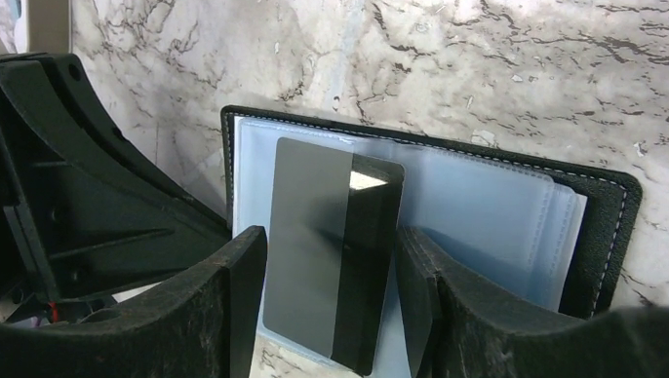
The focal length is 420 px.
A string stretched from the surface at (361, 81) to the surface at (661, 153) would measure 10cm.
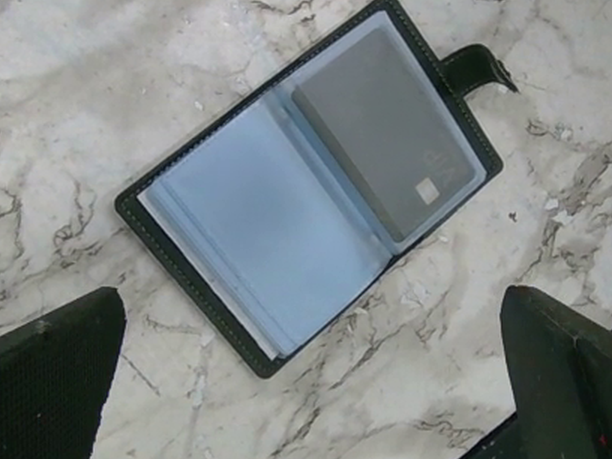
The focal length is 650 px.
A string stretched from the surface at (395, 426) to the surface at (353, 302) would measure 7cm.
